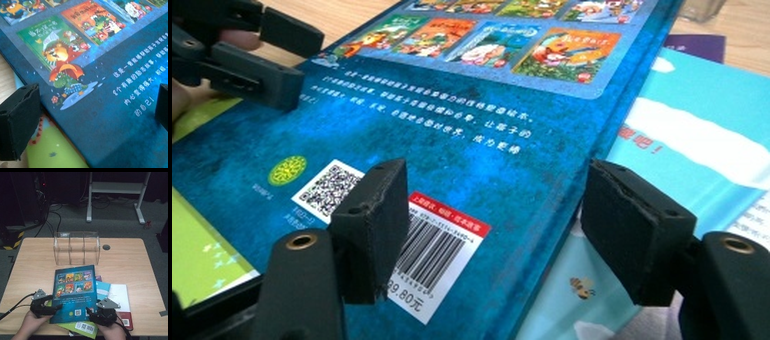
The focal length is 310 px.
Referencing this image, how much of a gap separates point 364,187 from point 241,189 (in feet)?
0.334

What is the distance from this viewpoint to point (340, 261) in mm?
65

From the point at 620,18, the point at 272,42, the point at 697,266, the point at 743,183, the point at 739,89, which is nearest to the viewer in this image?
the point at 697,266

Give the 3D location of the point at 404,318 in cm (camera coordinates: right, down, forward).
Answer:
(-1.8, 4.0, 8.2)

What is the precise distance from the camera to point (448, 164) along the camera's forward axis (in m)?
0.121

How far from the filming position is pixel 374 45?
0.222 meters

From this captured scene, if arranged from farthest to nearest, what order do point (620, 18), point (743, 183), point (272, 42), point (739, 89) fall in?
1. point (272, 42)
2. point (620, 18)
3. point (739, 89)
4. point (743, 183)

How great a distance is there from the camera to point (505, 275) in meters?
0.085

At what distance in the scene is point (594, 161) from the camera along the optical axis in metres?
0.090

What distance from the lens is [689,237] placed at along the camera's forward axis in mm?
65

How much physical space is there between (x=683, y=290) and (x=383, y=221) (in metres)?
0.068

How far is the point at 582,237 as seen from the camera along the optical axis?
0.298 feet

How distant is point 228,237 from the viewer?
12.1 centimetres

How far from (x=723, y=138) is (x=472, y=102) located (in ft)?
0.347

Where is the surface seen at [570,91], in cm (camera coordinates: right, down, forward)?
(4.7, -3.7, 14.6)

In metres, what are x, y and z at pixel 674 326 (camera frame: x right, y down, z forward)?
(0.052, 0.040, 0.079)

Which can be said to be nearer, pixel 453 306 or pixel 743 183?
pixel 453 306

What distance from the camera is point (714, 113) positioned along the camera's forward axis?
12.7 cm

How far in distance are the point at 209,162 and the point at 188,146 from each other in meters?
0.031

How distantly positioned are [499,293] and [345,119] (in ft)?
0.423

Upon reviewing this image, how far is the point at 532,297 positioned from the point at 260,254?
0.307ft

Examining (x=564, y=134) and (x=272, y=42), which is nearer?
(x=564, y=134)
